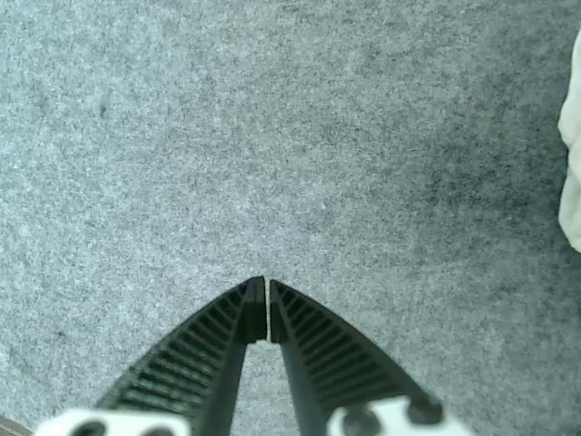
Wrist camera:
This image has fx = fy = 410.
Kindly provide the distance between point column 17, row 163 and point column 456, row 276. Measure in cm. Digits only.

30.4

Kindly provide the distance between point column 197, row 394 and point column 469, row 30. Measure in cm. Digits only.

22.7

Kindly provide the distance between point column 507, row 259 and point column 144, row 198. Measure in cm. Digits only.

22.0

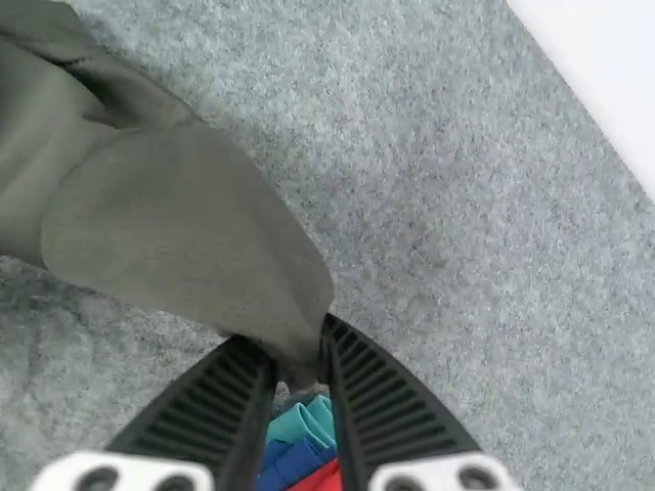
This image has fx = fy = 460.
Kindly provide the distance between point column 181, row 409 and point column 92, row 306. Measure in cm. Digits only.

12.3

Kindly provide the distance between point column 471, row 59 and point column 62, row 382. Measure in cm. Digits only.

26.0

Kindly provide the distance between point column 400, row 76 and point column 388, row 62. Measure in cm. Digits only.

1.0

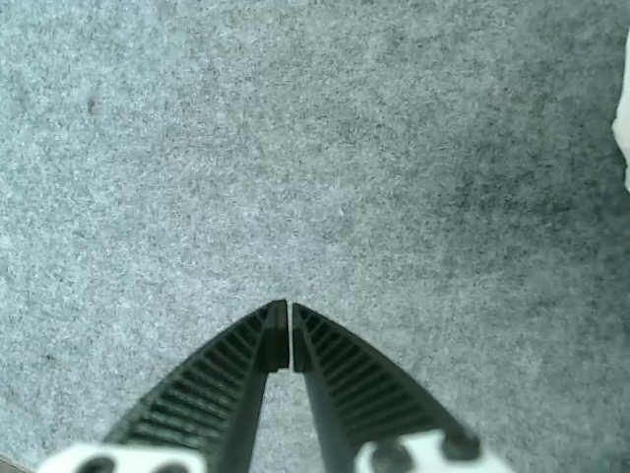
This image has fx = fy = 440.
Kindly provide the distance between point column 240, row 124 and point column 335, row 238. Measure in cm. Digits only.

8.2

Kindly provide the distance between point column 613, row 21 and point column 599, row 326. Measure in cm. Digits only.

14.1

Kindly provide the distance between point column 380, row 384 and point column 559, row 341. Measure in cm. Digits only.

16.0

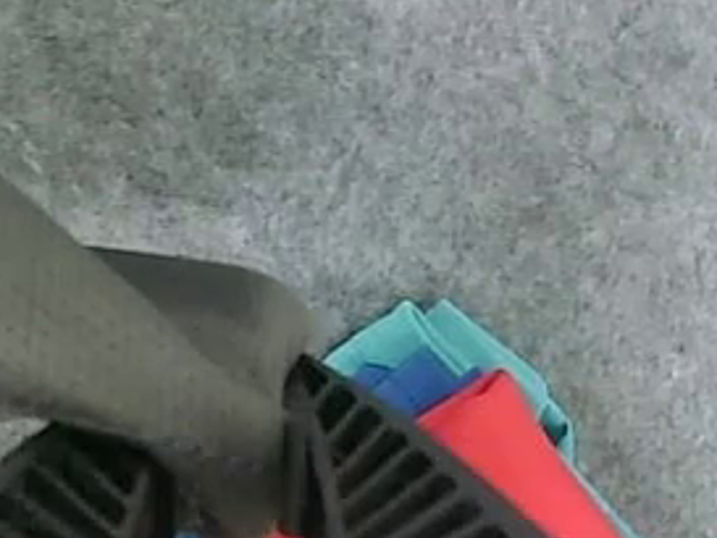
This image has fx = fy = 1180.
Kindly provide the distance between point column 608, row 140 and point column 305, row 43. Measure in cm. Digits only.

9.5

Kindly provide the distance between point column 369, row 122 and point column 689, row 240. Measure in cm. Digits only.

10.9

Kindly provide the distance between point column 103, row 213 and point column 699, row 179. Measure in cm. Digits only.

17.4

